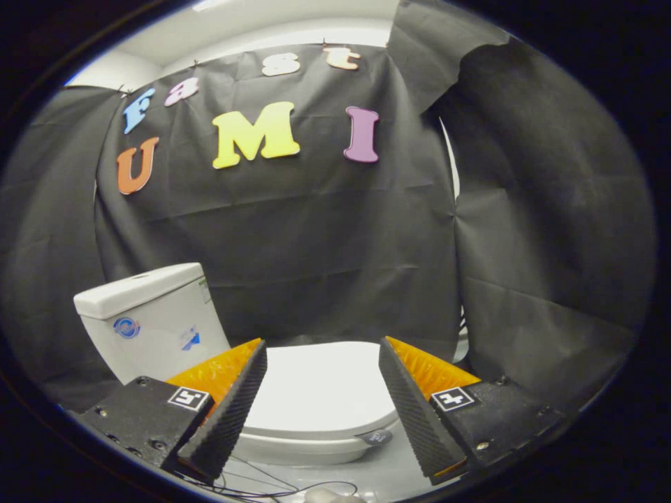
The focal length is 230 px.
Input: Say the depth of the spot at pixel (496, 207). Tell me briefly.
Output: 58.9 cm from the camera.
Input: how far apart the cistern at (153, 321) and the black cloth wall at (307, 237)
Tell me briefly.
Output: Approximately 76.7 cm.
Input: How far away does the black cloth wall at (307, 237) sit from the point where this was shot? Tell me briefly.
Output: About 100.3 cm.
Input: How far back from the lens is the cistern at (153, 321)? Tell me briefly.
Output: 30.5 cm from the camera.
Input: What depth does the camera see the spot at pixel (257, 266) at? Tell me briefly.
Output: About 100.6 cm.
